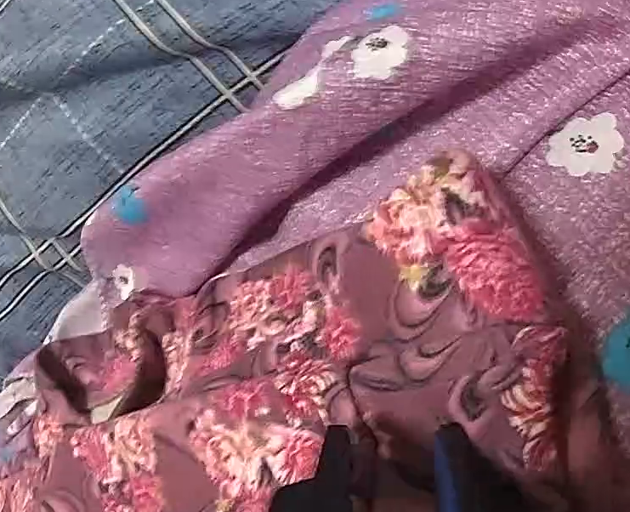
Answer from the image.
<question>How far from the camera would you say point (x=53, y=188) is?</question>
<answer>26.8cm.</answer>
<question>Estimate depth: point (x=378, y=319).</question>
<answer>14.0cm.</answer>
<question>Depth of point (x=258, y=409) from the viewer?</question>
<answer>15.2cm.</answer>
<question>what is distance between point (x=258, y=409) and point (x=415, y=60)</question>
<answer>11.8cm.</answer>
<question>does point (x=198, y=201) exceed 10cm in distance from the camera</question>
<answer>Yes.</answer>
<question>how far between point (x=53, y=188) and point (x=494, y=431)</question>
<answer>26.1cm.</answer>
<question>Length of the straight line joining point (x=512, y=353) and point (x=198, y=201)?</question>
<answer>14.4cm.</answer>
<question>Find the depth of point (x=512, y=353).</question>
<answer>10.9cm.</answer>
